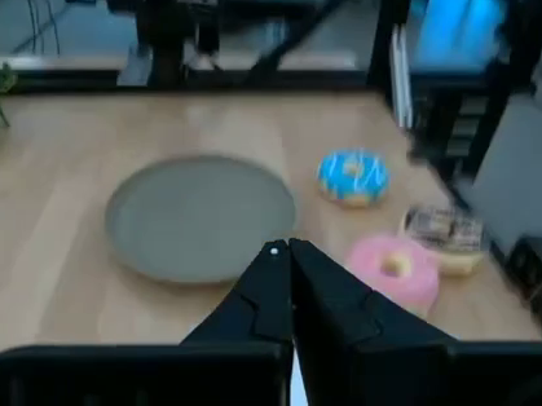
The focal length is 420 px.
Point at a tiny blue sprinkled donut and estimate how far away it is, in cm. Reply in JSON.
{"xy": [353, 179], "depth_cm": 47.7}
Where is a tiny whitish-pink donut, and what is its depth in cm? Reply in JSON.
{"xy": [391, 263], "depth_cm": 38.5}
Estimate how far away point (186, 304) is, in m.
0.369
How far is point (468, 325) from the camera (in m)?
0.362
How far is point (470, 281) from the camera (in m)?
0.403
